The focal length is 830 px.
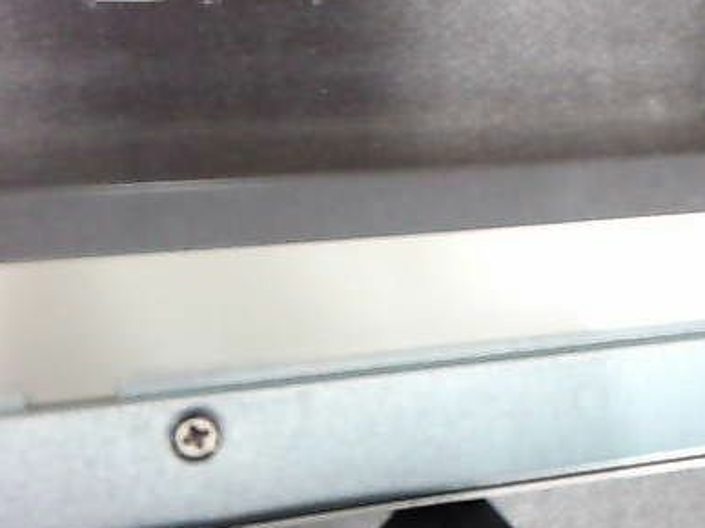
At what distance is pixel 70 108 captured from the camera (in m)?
0.189

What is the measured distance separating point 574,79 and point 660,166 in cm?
3.1

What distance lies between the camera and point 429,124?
0.651 ft

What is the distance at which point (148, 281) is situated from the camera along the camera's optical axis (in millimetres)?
121

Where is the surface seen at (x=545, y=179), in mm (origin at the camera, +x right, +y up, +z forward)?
(47, 21, 200)

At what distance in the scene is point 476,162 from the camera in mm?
198

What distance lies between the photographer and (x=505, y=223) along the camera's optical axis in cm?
19.7

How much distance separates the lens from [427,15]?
0.203 metres

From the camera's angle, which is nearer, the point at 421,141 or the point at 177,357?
the point at 177,357

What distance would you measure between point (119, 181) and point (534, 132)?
96 mm

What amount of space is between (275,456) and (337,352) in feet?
0.061

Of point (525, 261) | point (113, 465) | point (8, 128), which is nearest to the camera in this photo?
point (113, 465)

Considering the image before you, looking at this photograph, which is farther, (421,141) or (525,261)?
(421,141)

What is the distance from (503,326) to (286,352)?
0.105ft

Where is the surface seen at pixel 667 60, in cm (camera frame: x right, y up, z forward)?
(8.0, 5.2, 20.8)

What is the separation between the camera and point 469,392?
0.111 metres

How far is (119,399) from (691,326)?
0.083m

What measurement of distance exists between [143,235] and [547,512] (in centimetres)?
11.1

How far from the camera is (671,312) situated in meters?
0.123

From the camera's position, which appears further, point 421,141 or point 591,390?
point 421,141

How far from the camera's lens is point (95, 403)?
0.109m

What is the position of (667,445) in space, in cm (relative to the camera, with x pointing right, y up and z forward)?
(4.4, -2.5, 11.1)

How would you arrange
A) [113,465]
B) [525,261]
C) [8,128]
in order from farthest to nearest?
1. [8,128]
2. [525,261]
3. [113,465]
